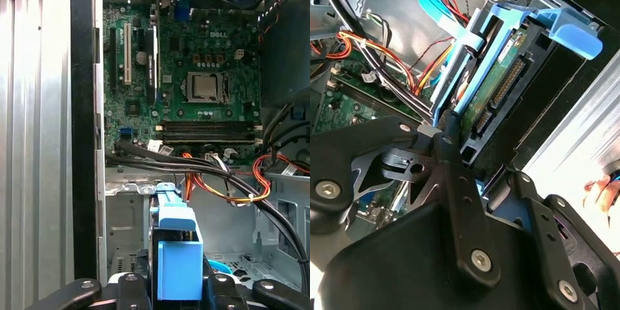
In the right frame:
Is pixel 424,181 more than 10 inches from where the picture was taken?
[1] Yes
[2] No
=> [2]
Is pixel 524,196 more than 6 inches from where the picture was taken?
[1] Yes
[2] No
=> [2]
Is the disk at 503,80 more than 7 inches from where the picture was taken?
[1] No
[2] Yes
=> [1]
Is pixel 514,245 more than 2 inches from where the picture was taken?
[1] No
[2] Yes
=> [2]
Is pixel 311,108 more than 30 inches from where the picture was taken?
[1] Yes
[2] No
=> [2]
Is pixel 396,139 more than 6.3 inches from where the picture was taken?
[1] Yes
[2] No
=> [2]
